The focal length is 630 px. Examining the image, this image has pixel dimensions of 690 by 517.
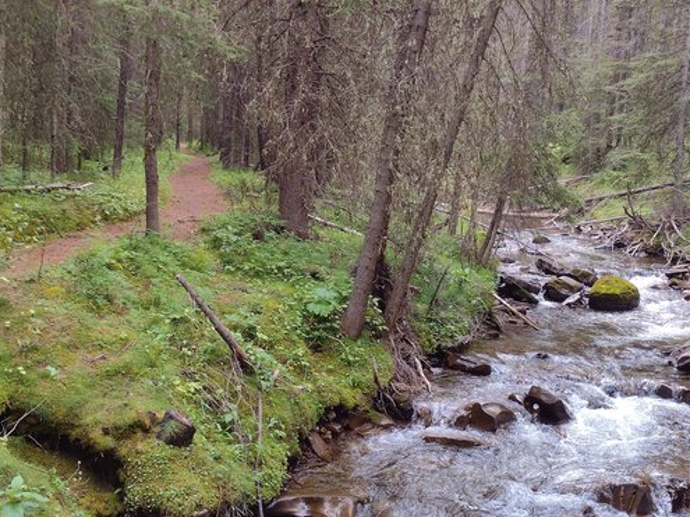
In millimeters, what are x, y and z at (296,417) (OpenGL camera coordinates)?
(-638, -2086, -8178)

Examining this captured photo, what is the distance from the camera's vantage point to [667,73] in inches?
912

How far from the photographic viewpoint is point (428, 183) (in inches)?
389

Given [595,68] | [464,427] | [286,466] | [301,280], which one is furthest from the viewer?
[595,68]

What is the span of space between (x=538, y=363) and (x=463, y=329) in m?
1.71

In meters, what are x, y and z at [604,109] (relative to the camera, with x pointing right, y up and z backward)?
(13.39, 7.69, -32.11)

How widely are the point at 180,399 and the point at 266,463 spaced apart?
125 cm

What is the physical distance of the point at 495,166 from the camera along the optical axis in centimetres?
1188

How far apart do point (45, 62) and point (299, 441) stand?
13.7 metres

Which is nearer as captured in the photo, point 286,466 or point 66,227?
point 286,466

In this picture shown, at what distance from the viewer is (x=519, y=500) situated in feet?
24.9

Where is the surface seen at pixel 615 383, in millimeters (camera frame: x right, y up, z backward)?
(5009, -2326, -11425)

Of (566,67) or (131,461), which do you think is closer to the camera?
(131,461)

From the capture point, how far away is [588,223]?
92.8 ft

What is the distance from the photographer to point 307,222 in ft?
44.5

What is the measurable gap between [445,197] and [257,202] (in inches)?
177

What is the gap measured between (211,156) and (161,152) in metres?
5.88

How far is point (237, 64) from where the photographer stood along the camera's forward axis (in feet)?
44.3

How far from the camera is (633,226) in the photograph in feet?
81.9

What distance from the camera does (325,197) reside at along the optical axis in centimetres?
1491

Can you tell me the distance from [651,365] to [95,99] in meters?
18.5

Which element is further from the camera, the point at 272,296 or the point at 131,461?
the point at 272,296

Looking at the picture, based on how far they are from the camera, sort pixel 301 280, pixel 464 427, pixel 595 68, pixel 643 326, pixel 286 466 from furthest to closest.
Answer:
pixel 595 68 > pixel 643 326 > pixel 301 280 > pixel 464 427 > pixel 286 466
